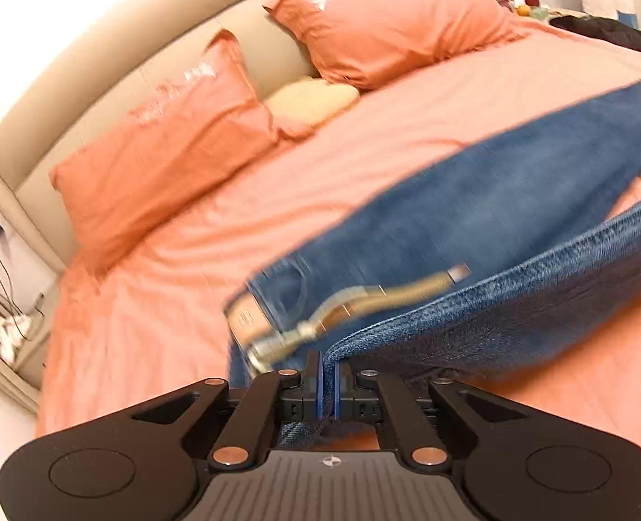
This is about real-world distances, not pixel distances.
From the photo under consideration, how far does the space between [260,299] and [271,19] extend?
2.774ft

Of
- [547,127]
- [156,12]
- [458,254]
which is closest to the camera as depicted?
[458,254]

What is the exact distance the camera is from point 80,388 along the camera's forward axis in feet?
1.723

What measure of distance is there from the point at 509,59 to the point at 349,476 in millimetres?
925

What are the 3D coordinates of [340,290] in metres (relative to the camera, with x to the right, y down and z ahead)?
(0.022, 0.034, 0.375)

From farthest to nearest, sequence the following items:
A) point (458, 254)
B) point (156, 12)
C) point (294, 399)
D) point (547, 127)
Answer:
point (156, 12), point (547, 127), point (458, 254), point (294, 399)

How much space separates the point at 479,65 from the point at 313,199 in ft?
1.856

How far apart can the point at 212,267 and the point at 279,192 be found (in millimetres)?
190

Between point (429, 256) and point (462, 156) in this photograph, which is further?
point (462, 156)

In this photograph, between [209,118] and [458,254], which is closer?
[458,254]

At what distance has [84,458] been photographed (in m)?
0.048

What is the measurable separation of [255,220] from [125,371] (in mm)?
359

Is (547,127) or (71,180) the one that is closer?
(547,127)

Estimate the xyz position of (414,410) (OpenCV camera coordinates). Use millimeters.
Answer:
(24, 38, 76)

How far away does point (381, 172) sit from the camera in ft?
1.727

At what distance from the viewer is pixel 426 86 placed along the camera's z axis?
0.675m

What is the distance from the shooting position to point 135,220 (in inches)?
29.54

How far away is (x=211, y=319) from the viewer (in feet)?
1.543

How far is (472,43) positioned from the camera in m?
0.719

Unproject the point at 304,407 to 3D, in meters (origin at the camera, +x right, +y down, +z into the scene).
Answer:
(-0.005, 0.044, 0.094)

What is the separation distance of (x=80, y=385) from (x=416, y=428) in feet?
2.398

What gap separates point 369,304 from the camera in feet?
1.116

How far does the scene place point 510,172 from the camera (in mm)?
400
